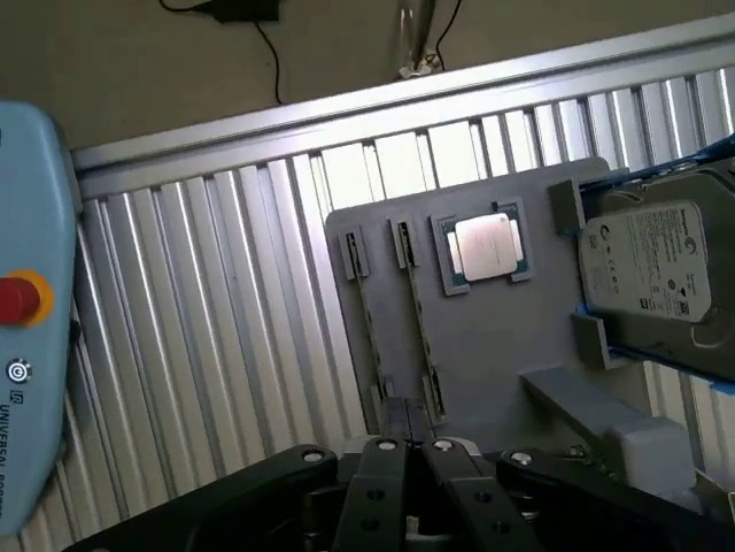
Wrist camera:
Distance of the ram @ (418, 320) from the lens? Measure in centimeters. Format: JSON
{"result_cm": 31.7}

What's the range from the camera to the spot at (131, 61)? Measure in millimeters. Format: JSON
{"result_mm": 1166}

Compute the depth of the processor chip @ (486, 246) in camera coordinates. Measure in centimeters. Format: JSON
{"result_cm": 31.1}

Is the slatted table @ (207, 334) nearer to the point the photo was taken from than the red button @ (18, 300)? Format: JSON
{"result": false}

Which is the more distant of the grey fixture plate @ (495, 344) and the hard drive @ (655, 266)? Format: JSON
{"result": "grey fixture plate"}

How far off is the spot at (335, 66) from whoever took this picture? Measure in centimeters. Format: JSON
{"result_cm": 115.2}

